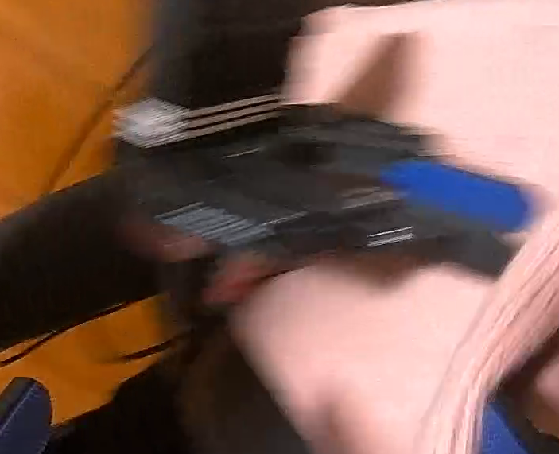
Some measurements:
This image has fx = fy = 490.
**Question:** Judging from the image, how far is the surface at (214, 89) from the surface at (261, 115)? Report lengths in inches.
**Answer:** 1.2 in

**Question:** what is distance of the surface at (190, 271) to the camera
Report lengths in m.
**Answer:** 0.253 m

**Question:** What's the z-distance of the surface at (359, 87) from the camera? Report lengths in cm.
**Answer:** 32.6 cm

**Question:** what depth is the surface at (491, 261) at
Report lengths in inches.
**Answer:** 6.4 in

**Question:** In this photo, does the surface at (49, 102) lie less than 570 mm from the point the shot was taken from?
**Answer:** no

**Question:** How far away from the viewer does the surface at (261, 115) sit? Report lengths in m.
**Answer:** 0.221 m

